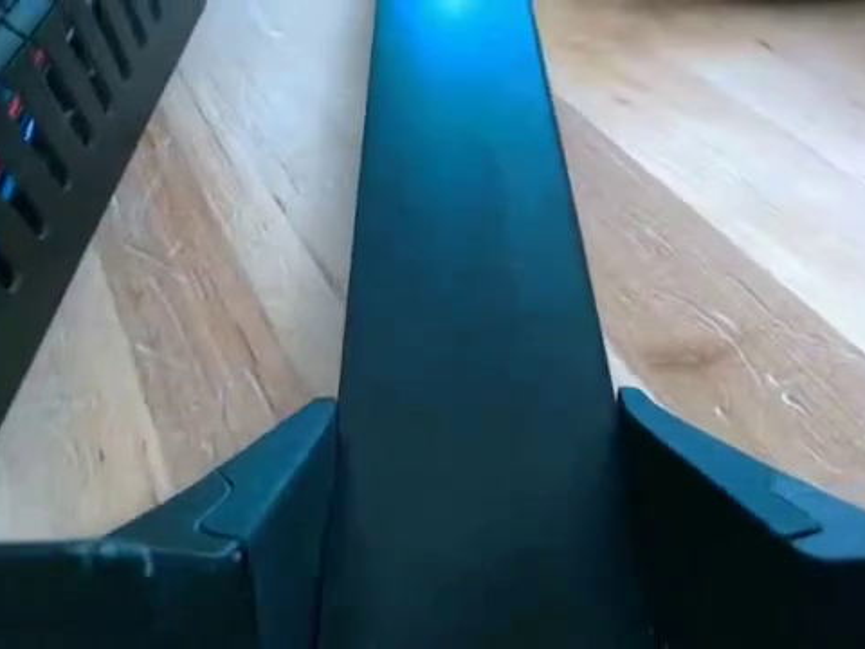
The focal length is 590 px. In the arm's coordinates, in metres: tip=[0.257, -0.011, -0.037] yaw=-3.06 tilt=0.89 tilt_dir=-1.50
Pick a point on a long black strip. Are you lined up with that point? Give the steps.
Long black strip: pixel (478, 548)
Where the gripper would land if lowered vertically: (478, 425)
Error right in the picture ≈ -0.002 m
Error up in the picture ≈ -0.025 m
Picture right, in the arm's axes = (cos(yaw), sin(yaw)) = (cos(-3.06), sin(-3.06)) = (-0.997, -0.082)
Picture up, in the arm's axes = (-sin(yaw), cos(yaw)) = (0.082, -0.997)
Move = error right · picture right + error up · picture up = -0.002 · (-0.997, -0.082) + (-0.025) · (0.082, -0.997) = (0.000, 0.025) m
Target = tip + move = (0.257, -0.011) + (0.000, 0.025) = (0.257, 0.014) m
Length of the move = √(0.000² + 0.025²) = 0.025 m
Lined up (within 0.02 m)? 0.025 ≥ 0.02, so no
